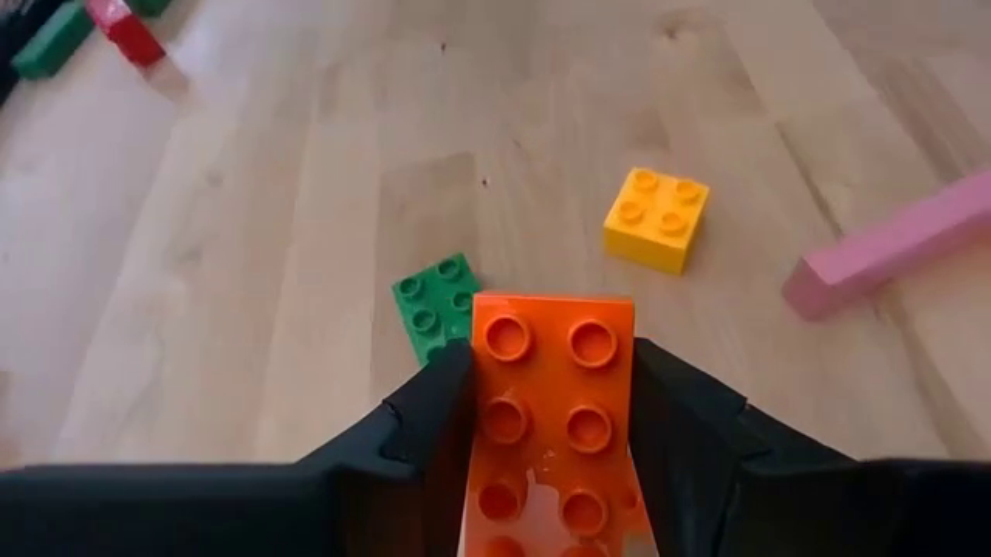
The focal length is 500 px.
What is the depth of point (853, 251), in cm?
16.4
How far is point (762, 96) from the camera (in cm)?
23.6
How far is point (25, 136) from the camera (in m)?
0.339
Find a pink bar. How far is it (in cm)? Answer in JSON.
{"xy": [903, 246], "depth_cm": 16.2}
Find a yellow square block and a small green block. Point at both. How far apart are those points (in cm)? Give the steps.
Yellow square block: pixel (655, 220), depth: about 19.0 cm
Small green block: pixel (434, 297), depth: about 19.0 cm
Offset across the image: about 8.9 cm
Depth offset = 19.0 - 19.0 = 0.0 cm
Straight-line distance = sqrt(offset across the image^2 + depth offset^2) = sqrt(8.9^2 + 0.0^2) = 8.9 cm
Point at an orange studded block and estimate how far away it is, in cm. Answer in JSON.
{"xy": [552, 404], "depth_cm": 9.7}
